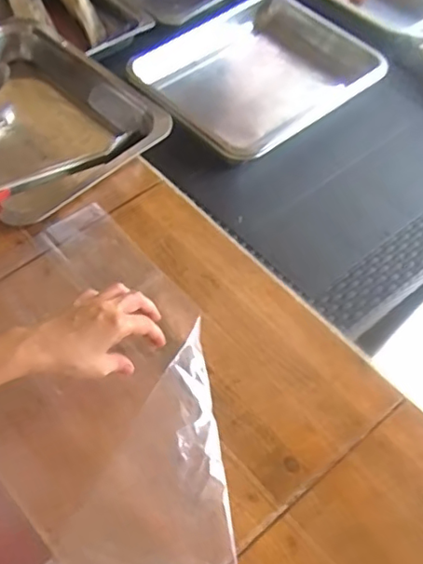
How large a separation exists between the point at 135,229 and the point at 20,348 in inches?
11.53

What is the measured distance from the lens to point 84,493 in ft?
1.727

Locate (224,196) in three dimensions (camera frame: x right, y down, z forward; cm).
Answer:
(1.1, -12.5, 90.0)

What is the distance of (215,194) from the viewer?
89.8cm

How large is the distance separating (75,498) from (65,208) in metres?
0.370

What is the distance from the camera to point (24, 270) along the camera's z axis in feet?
2.148

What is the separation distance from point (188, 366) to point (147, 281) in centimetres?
13.0

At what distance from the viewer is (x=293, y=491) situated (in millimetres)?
572

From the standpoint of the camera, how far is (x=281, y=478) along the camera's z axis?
57.7cm

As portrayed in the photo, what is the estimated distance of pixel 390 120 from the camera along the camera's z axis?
3.424ft

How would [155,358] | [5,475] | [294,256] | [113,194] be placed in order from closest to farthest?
[5,475], [155,358], [113,194], [294,256]

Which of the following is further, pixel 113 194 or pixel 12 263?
pixel 113 194

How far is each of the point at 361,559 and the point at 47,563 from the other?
0.298m

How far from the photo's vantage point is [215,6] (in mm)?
1094

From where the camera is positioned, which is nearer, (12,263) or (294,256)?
(12,263)

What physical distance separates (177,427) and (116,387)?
8.5cm

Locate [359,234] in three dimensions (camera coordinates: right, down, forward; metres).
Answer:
(0.209, -0.064, 0.906)

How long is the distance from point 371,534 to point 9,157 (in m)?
0.643

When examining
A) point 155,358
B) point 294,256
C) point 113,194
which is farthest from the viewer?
point 294,256

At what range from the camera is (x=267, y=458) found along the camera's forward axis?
58.5 cm

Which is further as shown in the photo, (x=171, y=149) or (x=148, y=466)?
(x=171, y=149)

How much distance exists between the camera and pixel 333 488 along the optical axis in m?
0.584

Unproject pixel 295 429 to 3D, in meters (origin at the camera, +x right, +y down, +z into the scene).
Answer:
(0.084, 0.159, 0.609)
